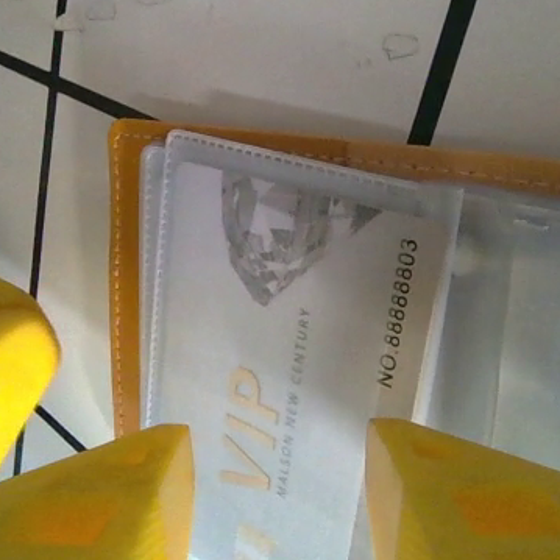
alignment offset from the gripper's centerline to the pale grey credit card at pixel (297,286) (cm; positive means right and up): 0.4, 1.5
